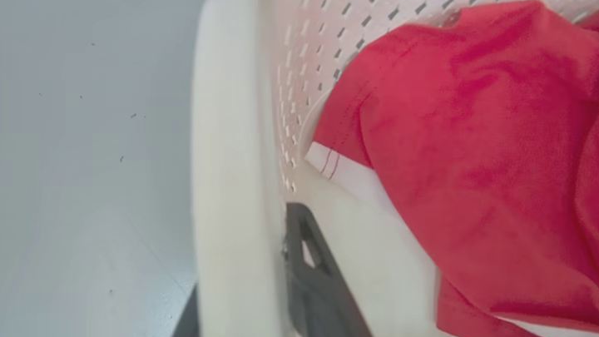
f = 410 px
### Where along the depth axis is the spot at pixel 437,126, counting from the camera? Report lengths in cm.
19.9

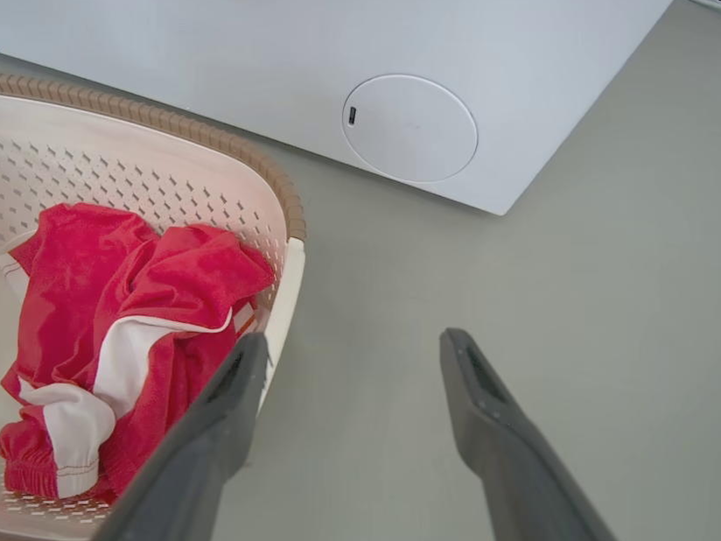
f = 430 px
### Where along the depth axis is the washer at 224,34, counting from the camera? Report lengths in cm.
29.7

